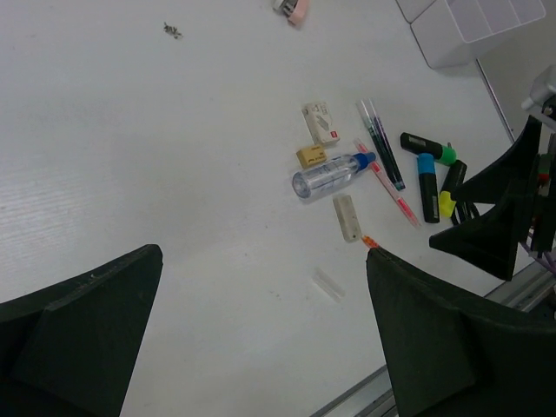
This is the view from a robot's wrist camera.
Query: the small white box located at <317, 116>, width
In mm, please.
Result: roughly 33 mm
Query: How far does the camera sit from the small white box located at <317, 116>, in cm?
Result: It's about 42.5 cm away.
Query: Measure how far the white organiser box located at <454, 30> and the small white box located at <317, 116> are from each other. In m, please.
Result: Around 0.323 m.
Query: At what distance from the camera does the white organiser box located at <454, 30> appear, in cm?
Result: Approximately 54.7 cm.
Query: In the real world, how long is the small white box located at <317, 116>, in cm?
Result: Around 5.7 cm, longest side.
